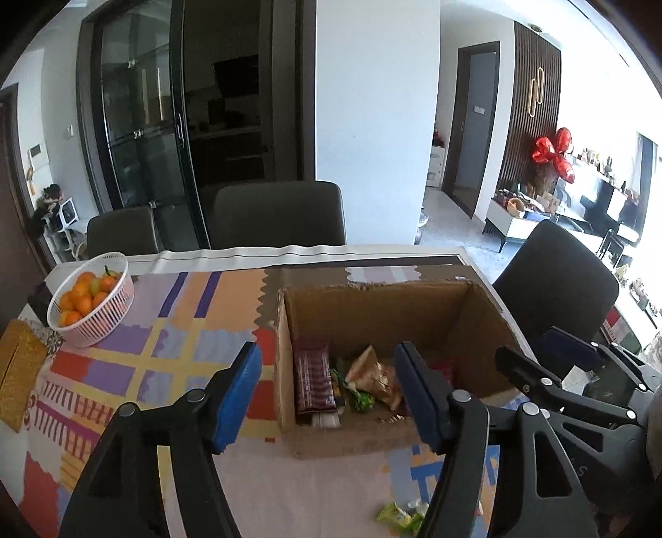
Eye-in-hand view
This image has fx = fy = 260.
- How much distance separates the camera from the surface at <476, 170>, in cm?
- about 261 cm
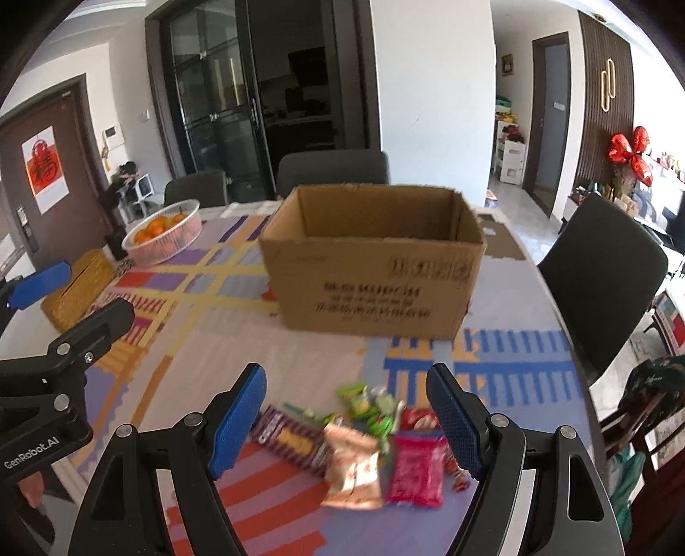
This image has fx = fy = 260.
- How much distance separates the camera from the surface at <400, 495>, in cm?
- about 19 cm
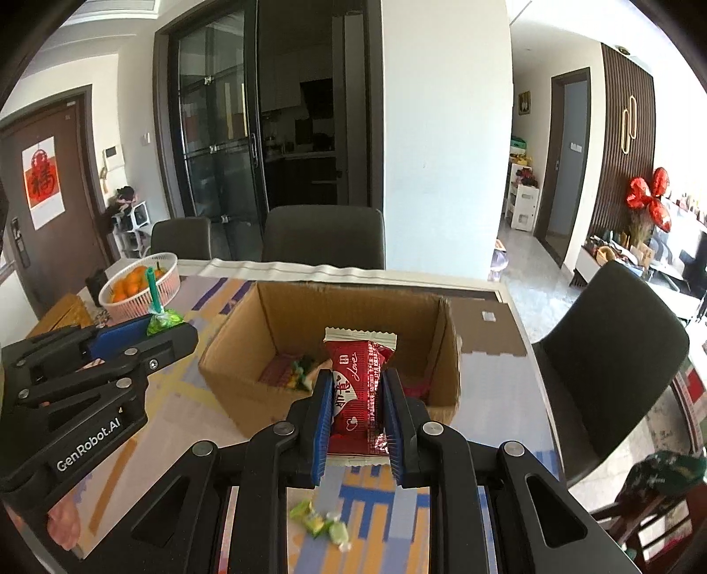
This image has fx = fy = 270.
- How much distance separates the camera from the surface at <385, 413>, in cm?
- about 10 cm
